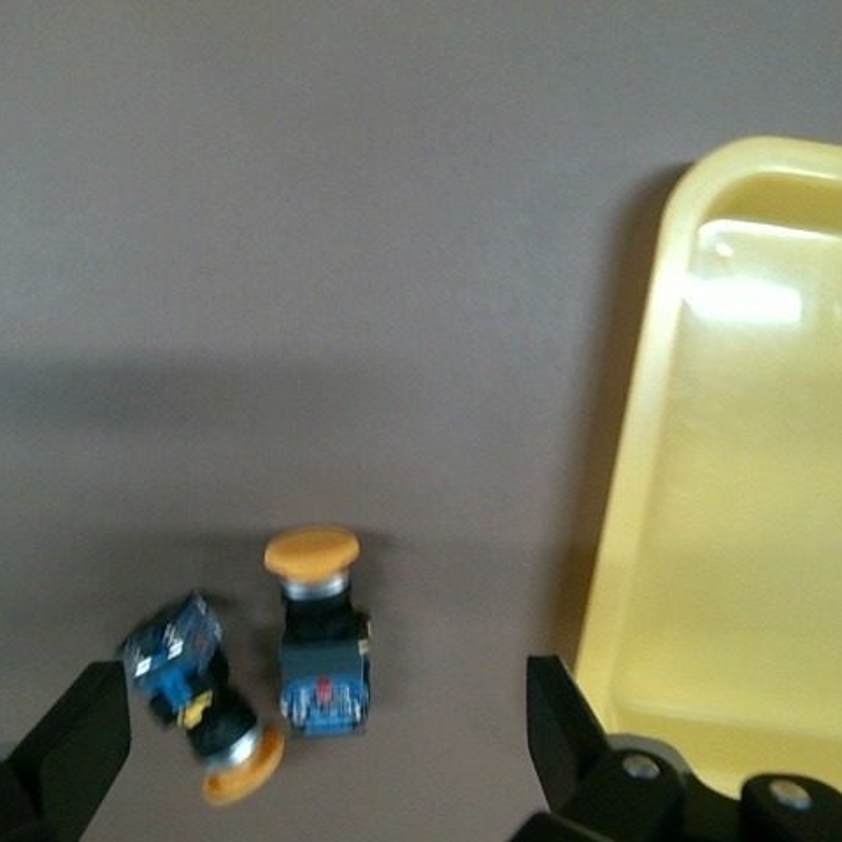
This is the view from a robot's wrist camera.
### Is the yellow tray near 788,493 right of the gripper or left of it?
right

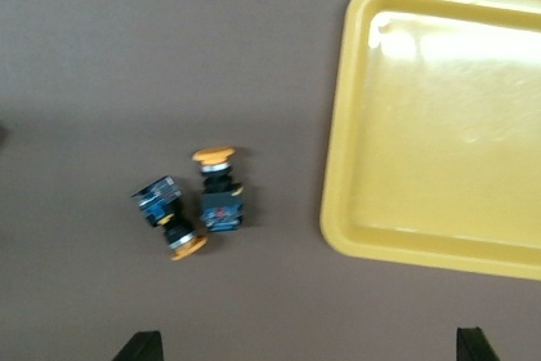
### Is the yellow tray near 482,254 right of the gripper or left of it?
right

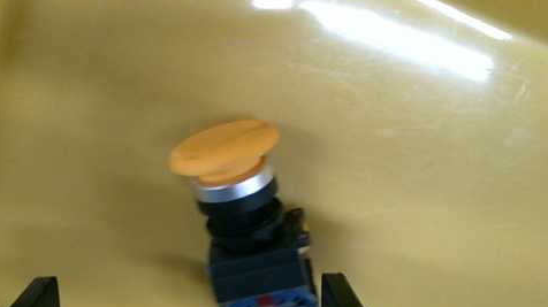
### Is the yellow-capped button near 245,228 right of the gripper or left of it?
right

